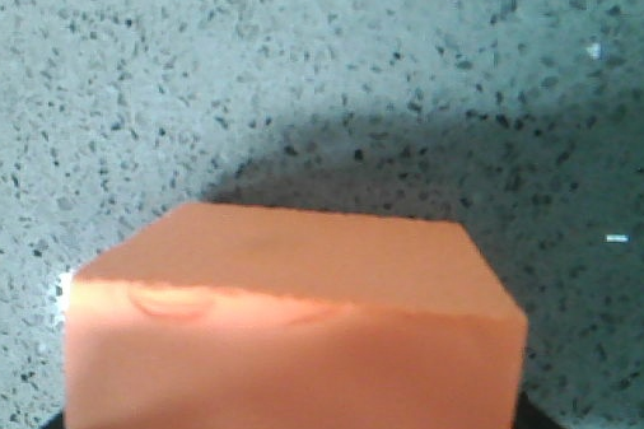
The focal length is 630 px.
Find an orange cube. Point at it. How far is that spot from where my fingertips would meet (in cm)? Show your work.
Where the fingertips would meet: pixel (306, 412), depth ≈ 11.7 cm
Orange cube: pixel (292, 388), depth ≈ 8.1 cm
Forward = object depth − fingertip depth = 8.1 − 11.7 = -3.6 cm
Right of the fingertips ≈ -0.3 cm
Down from the fingertips ≈ -1.3 cm
Straight-line distance = √(forward² + right² + down²) = √((-3.6)² + (-0.3)² + (-1.3)²) = 3.8 cm
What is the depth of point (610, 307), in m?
0.133
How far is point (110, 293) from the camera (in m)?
0.081
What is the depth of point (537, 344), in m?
0.137
